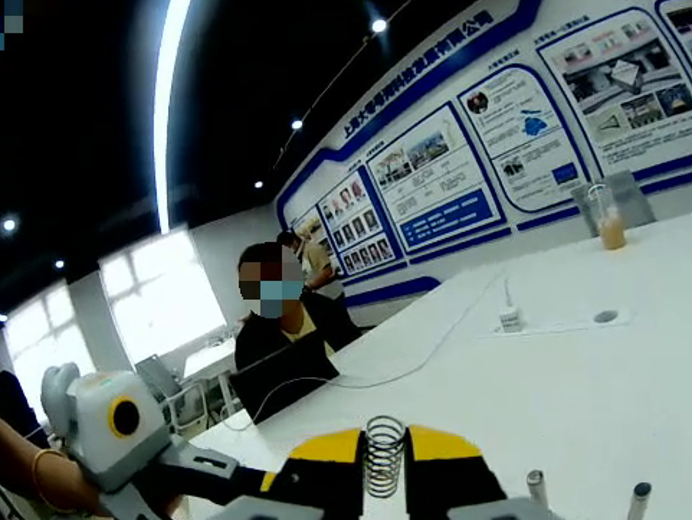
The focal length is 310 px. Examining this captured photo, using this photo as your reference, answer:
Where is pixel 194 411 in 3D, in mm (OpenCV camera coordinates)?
(-1178, 1086, 1868)

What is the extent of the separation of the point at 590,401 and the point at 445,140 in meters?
2.40

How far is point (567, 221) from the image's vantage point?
1688 millimetres

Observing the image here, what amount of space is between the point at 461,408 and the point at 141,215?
484.4cm

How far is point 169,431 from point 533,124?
7.527 feet

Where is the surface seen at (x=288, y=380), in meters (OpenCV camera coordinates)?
(-0.130, 0.257, 0.610)

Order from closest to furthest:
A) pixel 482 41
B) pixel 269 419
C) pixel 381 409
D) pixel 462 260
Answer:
pixel 381 409
pixel 269 419
pixel 482 41
pixel 462 260

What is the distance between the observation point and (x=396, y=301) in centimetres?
348.6

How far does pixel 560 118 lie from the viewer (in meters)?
1.47

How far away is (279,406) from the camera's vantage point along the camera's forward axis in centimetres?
58.6

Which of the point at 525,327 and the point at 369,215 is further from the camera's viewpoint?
the point at 369,215

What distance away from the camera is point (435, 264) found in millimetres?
2822

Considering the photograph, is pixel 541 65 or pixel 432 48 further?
pixel 432 48

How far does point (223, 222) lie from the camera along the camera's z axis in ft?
15.50

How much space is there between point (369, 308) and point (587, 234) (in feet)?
9.38

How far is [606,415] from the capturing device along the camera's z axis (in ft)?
0.57

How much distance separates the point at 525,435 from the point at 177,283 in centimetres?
477.4

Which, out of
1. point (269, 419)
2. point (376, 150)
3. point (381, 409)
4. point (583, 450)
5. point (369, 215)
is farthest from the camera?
point (369, 215)

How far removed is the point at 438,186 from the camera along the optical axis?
2.48 meters

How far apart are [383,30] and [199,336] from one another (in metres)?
4.49

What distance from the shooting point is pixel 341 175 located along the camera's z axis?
3429mm

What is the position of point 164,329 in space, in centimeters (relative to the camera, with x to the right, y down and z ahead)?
(-273.1, 94.2, 384.0)
